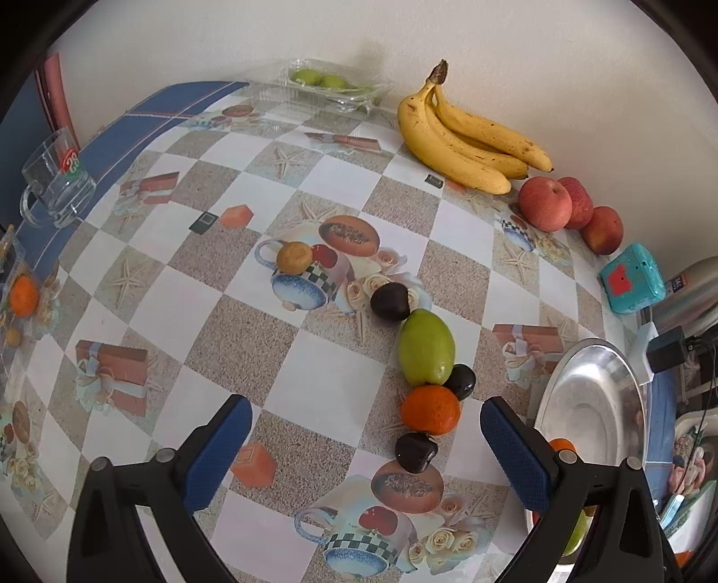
width of the green mango at (x=427, y=351) in scene (centimetres):
3.7
which nearer the green mango at (x=427, y=351) or the steel bowl:
green mango
